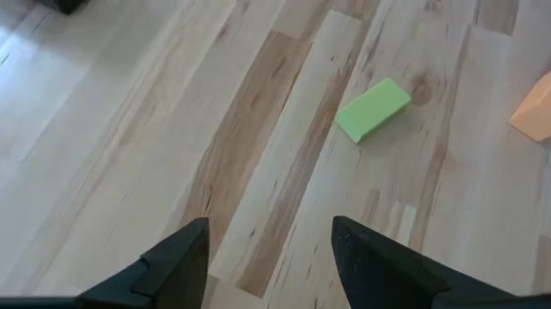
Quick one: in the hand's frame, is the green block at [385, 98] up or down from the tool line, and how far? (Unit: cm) 2.8 cm up
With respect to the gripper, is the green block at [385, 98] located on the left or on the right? right
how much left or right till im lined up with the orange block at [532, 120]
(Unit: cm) 23.1 cm right
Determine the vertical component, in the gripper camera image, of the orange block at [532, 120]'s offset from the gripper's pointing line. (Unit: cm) 1.1 cm up
